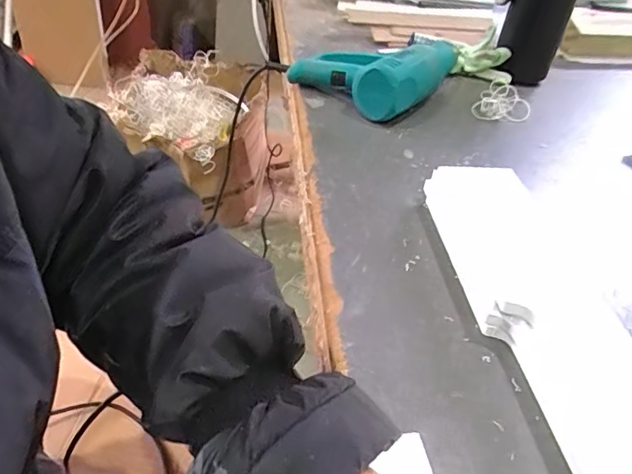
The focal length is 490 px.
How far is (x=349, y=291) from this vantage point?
42.9 centimetres

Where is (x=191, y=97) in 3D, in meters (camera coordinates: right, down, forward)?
(-0.397, -0.442, 1.551)

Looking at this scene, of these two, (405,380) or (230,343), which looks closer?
(230,343)

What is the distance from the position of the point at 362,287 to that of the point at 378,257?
0.05 metres

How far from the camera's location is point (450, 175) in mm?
533

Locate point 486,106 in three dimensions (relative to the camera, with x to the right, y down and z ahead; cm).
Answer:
(27.1, -20.8, 77.8)

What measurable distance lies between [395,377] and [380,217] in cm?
20.5

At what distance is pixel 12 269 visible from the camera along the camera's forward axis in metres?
0.21

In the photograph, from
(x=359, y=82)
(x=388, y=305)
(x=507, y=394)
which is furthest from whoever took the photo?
(x=359, y=82)

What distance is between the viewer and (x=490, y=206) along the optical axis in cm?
55.0

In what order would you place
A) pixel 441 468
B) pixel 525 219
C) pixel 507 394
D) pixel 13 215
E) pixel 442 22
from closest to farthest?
pixel 13 215
pixel 441 468
pixel 507 394
pixel 525 219
pixel 442 22

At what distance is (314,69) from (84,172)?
0.51 metres

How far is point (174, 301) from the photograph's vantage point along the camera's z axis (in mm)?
268

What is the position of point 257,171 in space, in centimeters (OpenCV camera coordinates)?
(-20.0, -22.3, 166.0)

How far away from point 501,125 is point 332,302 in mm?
470

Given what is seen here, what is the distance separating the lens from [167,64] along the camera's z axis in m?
1.63

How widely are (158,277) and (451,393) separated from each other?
23.1cm

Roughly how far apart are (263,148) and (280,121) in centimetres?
22.7

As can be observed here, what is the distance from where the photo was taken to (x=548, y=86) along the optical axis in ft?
3.20

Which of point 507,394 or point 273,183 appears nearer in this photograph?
point 507,394

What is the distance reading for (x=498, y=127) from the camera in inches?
29.16

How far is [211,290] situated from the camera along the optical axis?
27.5 centimetres

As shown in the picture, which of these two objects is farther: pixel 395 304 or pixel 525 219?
pixel 525 219
